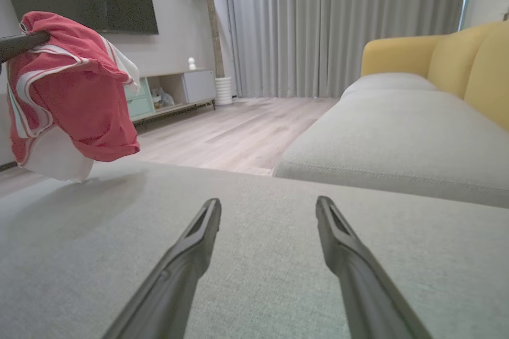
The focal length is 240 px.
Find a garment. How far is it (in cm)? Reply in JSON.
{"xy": [73, 95], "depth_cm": 30.0}
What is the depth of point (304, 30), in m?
3.129
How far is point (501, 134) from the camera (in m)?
0.562
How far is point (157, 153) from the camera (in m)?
1.683
